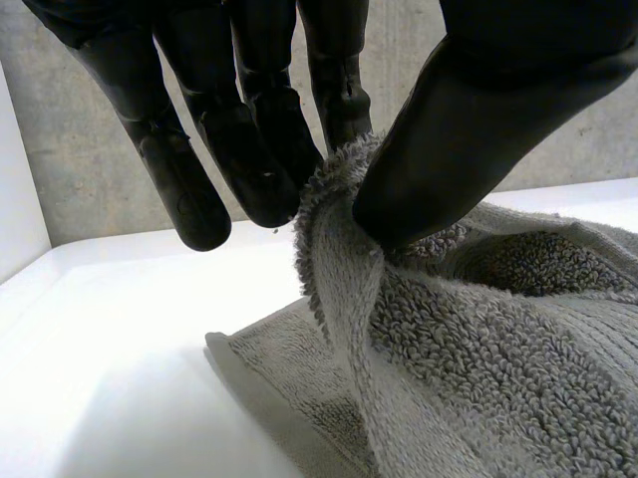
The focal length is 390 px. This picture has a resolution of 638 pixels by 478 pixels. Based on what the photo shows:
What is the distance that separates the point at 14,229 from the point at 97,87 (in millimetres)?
228

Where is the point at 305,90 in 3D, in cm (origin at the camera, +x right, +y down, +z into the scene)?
(-2.3, -24.6, 63.0)

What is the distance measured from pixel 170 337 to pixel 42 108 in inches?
17.78

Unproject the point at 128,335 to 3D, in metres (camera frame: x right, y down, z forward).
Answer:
(-0.155, 0.075, 0.315)

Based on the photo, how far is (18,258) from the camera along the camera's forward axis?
49.4 cm

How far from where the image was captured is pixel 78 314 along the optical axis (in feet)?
1.17

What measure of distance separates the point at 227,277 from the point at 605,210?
571 millimetres

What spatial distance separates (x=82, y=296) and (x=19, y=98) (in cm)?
34.3

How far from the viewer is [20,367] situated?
0.28m

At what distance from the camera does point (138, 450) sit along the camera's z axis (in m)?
0.20

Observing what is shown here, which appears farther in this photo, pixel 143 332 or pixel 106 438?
pixel 143 332

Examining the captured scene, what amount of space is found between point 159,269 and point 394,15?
0.54m

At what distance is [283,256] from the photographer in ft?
1.57

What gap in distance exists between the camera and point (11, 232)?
49.0 centimetres

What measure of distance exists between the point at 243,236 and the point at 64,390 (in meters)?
0.34

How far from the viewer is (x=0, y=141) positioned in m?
0.50

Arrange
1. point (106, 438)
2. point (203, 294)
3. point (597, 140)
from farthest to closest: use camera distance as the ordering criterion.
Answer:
point (597, 140) → point (203, 294) → point (106, 438)

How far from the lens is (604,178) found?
2.723 ft

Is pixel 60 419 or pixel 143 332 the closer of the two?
pixel 60 419

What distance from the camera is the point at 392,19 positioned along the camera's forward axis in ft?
2.09

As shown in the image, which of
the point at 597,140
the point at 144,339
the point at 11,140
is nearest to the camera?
the point at 144,339

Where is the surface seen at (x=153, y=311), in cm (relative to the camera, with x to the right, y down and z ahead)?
(-15.1, 6.3, 35.4)
